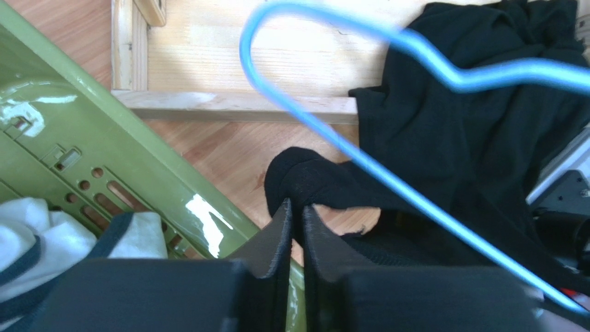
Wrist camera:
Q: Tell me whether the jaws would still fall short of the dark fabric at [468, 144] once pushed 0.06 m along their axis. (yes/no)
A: Yes.
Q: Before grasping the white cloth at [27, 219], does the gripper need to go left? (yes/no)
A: Yes.
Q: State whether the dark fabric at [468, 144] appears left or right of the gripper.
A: Right, as far as I can tell.
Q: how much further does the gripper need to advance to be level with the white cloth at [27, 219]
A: The white cloth at [27, 219]: 0.034 m.
